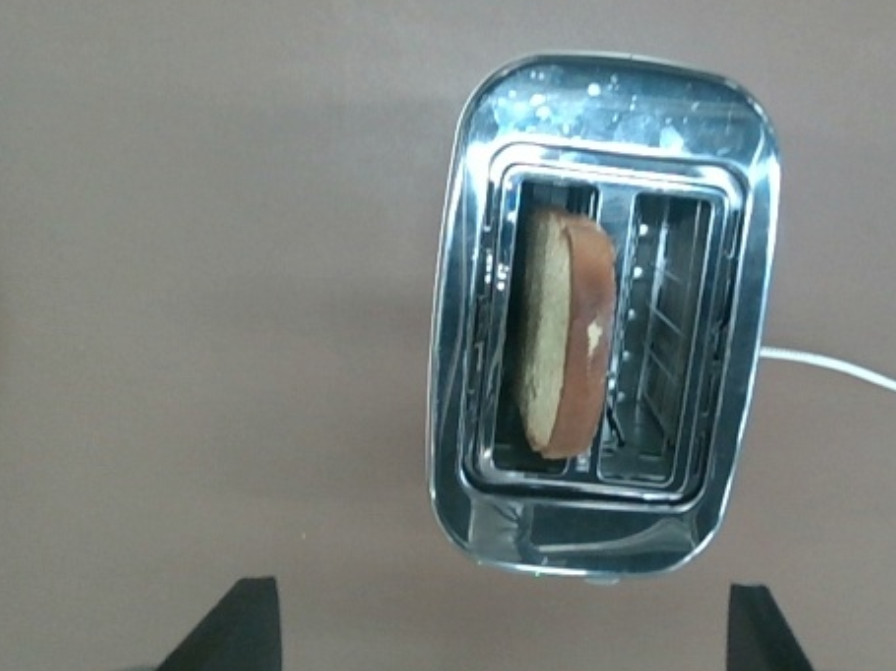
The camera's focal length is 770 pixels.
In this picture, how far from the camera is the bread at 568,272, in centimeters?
About 31.0 centimeters from the camera.
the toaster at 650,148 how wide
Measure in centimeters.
Probably around 15.5 centimeters.
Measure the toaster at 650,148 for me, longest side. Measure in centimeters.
It comes to about 24.9 centimeters.
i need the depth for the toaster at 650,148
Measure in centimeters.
Somewhere near 34.2 centimeters.
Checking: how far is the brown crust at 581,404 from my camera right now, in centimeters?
Close to 31.2 centimeters.
